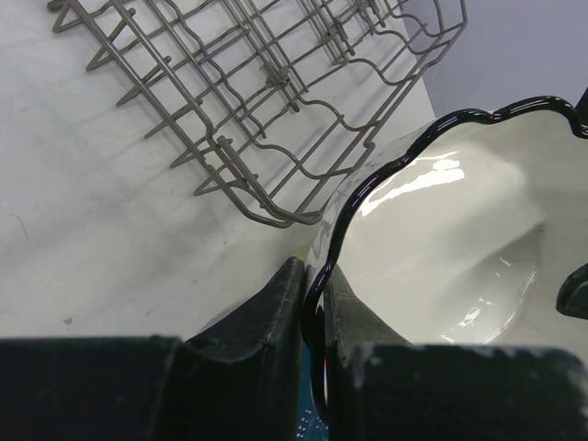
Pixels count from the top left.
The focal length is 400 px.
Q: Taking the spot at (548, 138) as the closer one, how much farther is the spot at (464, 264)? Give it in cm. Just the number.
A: 3.3
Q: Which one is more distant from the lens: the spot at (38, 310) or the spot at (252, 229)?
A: spot at (252, 229)
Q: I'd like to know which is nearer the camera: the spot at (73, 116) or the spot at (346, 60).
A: spot at (73, 116)
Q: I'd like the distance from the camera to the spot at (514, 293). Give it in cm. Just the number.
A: 18.2
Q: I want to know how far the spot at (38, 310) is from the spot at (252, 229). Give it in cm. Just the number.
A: 17.7
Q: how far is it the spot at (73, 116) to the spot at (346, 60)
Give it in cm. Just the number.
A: 31.4
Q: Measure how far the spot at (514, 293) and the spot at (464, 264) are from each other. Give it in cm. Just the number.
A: 3.1
